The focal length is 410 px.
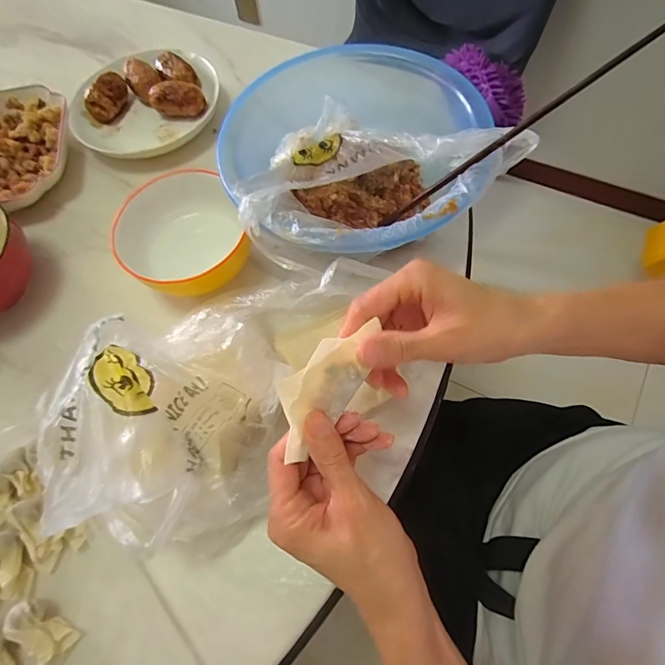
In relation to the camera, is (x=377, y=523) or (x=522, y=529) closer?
(x=377, y=523)

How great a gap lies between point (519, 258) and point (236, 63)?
1.05 meters

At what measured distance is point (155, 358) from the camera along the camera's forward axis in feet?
0.88

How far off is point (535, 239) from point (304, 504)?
1.33 m

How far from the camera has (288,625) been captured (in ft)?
0.96

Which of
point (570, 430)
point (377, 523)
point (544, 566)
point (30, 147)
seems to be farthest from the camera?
point (570, 430)

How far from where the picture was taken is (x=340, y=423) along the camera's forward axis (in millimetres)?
252

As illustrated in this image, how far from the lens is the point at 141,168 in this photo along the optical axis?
0.47 meters

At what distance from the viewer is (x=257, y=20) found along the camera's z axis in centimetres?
137.2

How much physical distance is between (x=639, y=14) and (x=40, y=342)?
152.6 centimetres

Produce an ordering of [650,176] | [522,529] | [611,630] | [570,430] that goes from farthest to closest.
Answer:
[650,176] > [570,430] > [522,529] > [611,630]

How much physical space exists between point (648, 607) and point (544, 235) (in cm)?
128.5

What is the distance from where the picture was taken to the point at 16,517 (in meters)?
0.30

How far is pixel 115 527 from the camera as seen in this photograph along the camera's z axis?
253 millimetres

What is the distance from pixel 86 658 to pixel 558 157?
5.156 feet

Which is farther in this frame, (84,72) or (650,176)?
(650,176)

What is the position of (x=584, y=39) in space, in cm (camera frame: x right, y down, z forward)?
(72.2, -83.8, 116.9)

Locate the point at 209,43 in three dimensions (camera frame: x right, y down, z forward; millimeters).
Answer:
(-170, -398, 563)

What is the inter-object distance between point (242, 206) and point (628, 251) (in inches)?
54.84

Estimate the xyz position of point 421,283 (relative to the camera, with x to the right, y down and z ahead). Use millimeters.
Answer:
(54, -30, 249)

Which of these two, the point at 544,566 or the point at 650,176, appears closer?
the point at 544,566

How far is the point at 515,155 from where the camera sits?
0.37 meters

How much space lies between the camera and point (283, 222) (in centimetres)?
33.3
